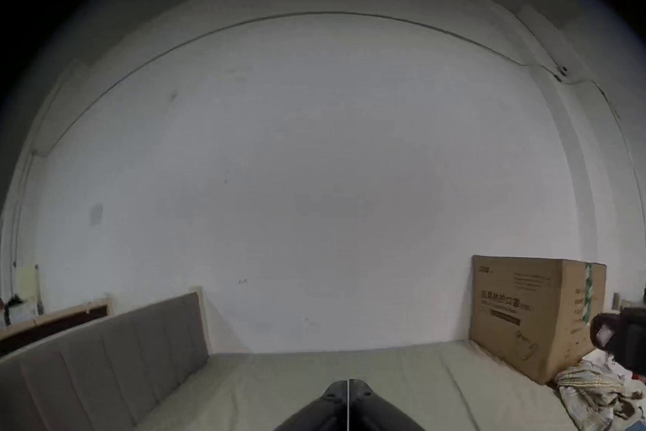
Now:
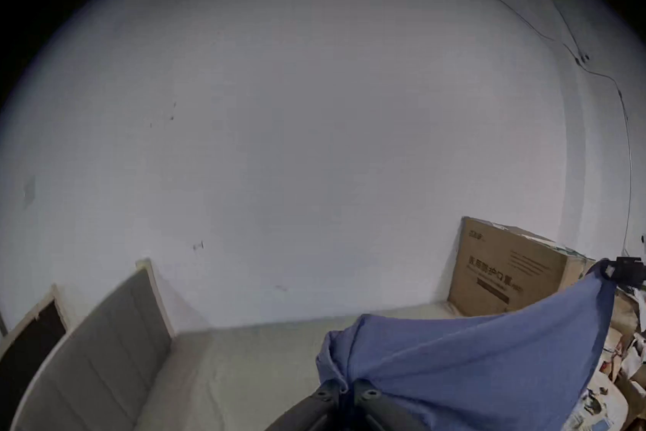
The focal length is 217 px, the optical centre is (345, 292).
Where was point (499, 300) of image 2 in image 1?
[512, 324]
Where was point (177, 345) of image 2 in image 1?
[212, 360]
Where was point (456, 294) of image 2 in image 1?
[475, 331]
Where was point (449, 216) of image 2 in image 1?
[459, 256]
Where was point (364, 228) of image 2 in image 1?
[381, 271]
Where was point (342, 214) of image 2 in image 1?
[361, 259]
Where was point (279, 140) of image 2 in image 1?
[309, 201]
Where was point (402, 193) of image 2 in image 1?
[412, 239]
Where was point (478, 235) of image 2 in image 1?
[485, 268]
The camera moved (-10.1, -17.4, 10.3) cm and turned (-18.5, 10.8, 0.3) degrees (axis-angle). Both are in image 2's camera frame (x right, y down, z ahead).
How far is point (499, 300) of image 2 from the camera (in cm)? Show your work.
Same point in image 1: (512, 324)
Lens distortion: too large to triangulate
Estimated depth ≈ 83.1 cm
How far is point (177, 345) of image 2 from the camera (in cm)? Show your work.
Same point in image 1: (212, 360)
Lens distortion: too large to triangulate
Estimated depth ≈ 77.4 cm
